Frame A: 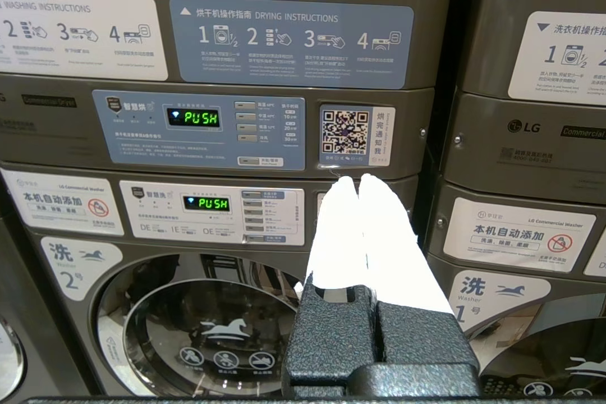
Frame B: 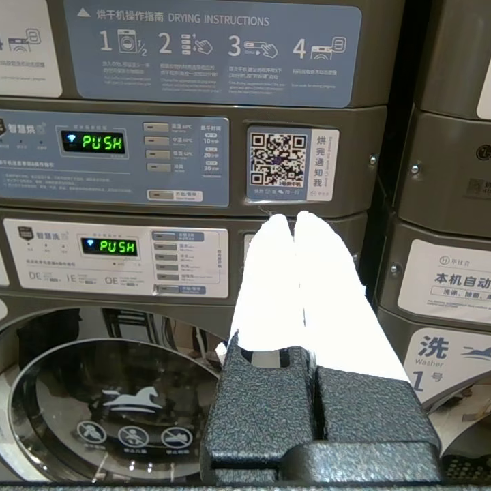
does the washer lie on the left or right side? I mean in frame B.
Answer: left
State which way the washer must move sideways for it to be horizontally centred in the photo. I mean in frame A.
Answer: left
